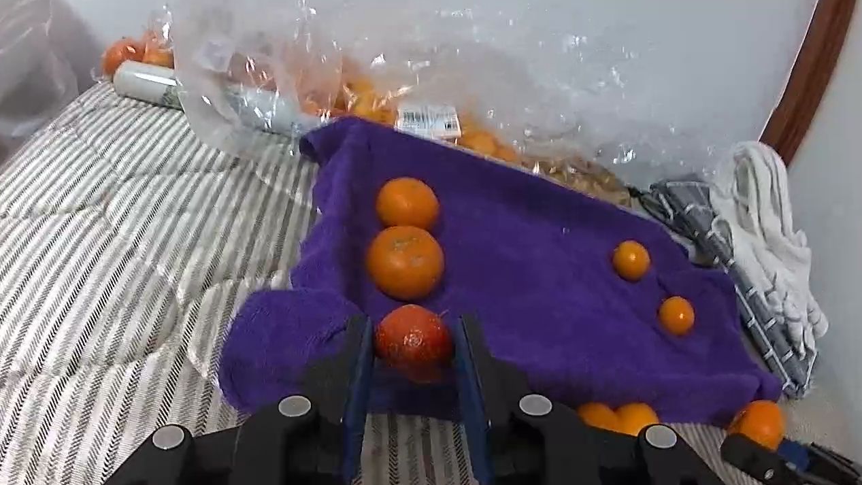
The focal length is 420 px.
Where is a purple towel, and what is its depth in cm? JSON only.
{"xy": [526, 246], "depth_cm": 31.4}
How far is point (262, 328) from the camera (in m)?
0.141
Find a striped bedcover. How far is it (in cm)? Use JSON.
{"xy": [62, 323], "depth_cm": 13.4}
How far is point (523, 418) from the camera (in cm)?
7.2
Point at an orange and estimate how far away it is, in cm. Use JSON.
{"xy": [405, 262], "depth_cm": 21.0}
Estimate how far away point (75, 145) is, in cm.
22.2
